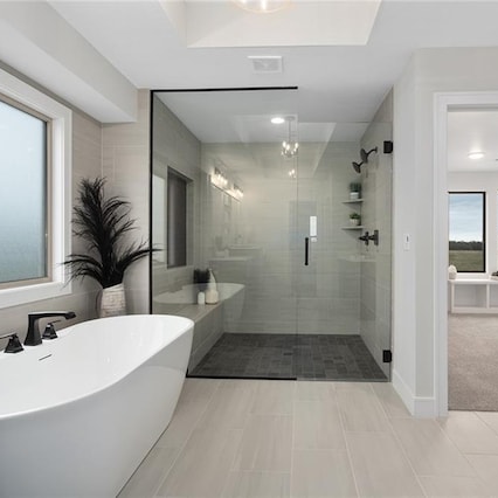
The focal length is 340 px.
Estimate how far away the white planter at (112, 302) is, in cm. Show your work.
Opposite edges: (113, 285), (113, 316)
True span ≈ 23.6 cm
Apparent span = 316 - 285 = 31 px
Depth = focal length * true span / apparent span = 340 * 23.6 / 31 = 258.8 cm
